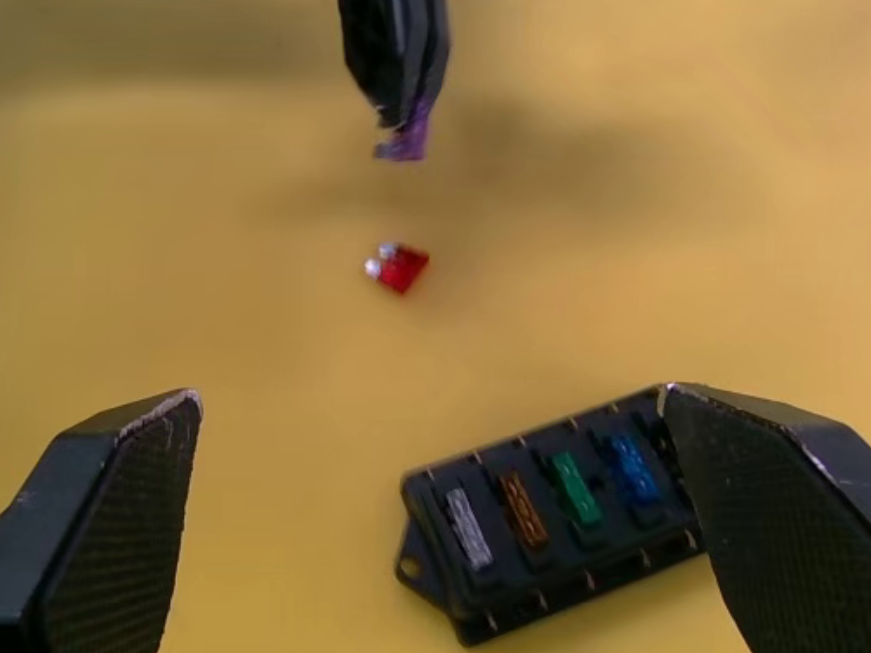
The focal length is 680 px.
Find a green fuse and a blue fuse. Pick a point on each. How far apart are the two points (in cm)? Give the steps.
Green fuse: at (586, 509), depth ≈ 17.9 cm
Blue fuse: at (637, 481), depth ≈ 18.1 cm
Difference across the image ≈ 1.6 cm
Depth difference = 18.1 − 17.9 = 0.2 cm
Distance = √(difference across the image² + depth difference²) = √(1.6² + 0.2²) = 1.6 cm
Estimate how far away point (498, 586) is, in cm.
17.2
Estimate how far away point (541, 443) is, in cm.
19.3
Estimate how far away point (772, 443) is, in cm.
7.6
